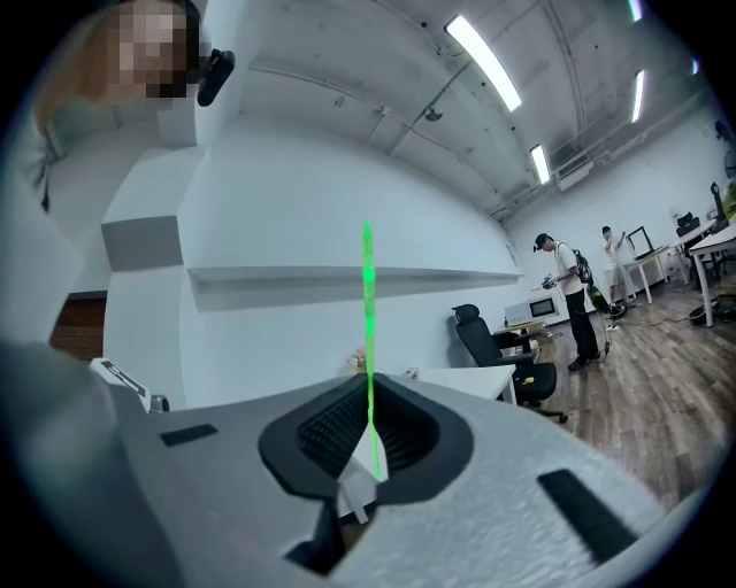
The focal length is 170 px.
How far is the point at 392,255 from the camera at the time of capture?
46.84 inches

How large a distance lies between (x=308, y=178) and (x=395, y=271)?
92.5 cm

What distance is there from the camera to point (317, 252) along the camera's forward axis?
2.978ft

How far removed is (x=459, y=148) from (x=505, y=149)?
1.009 meters

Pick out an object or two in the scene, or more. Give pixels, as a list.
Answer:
- stick (369, 323)

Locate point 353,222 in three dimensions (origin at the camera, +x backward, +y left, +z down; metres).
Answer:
(-1.131, 0.111, -0.458)

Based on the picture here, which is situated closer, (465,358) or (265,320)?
(265,320)

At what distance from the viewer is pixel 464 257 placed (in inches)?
70.60

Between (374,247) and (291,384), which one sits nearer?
(291,384)

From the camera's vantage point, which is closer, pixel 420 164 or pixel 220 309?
pixel 220 309

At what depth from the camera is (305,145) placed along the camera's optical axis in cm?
122.1

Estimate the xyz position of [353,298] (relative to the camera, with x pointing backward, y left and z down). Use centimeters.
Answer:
(-110.2, 10.4, 5.5)

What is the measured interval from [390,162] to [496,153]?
7.026 feet

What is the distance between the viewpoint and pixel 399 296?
1304 mm

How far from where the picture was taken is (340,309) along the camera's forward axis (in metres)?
1.029

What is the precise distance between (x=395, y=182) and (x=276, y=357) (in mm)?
1889

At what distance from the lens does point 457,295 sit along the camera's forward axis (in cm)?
173.1

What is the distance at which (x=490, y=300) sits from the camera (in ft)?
7.159
